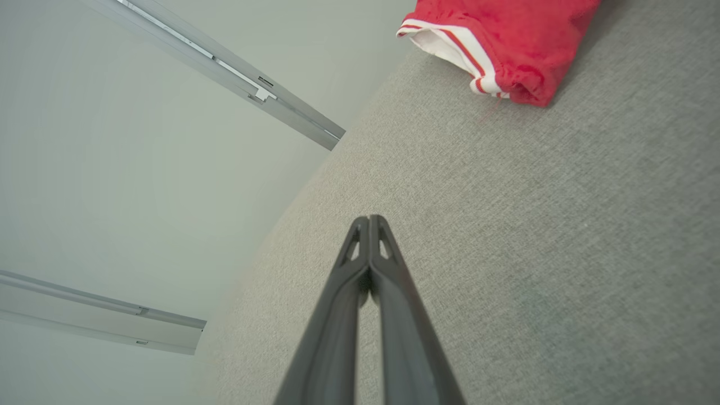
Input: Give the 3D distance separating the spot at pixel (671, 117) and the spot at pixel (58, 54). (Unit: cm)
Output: roughly 89.2 cm
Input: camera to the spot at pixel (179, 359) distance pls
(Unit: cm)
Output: roughly 113.3 cm
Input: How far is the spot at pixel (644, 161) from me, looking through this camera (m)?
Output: roughly 0.118 m
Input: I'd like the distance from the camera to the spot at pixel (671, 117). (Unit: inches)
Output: roughly 4.6 in
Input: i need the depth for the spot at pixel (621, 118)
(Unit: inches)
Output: roughly 5.2 in
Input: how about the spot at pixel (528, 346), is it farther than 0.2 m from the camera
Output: nope
